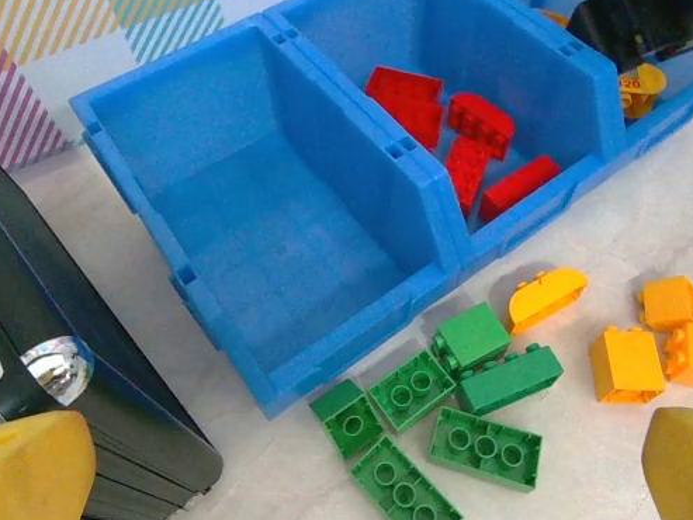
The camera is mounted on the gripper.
> what is distance between the black case located at (47, 301) and the surface at (270, 356)
[a] 5.2 in [b] 8.4 in
[b]
> what is distance between the surface at (453, 284) and the surface at (498, 41)
[a] 16.1 in [b] 7.8 in
[b]
> what is distance between the surface at (577, 211) and the surface at (352, 446)
[a] 19.6 in [b] 10.1 in
[b]
> what is distance between the surface at (38, 472) and the surface at (371, 210)
[a] 72.6 in [b] 13.0 in [c] 23.1 in [d] 40.9 in
[b]
